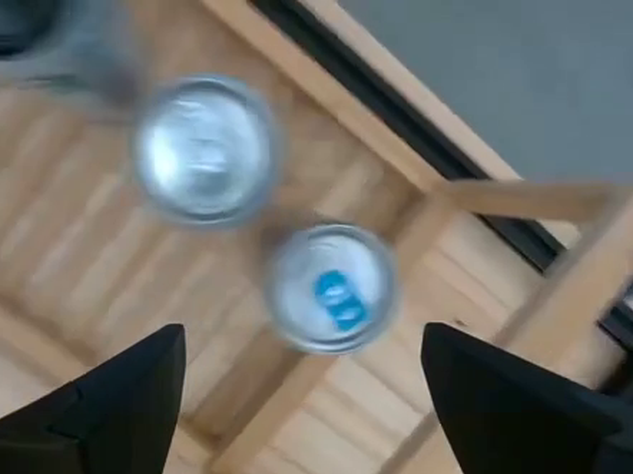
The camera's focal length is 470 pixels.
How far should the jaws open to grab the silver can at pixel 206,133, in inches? ~2.2 inches
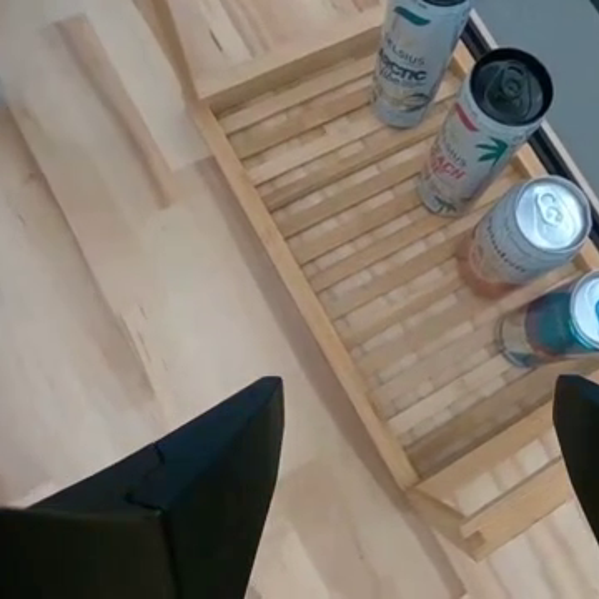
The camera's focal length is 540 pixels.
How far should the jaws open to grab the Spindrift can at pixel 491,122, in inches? ~2.0 inches
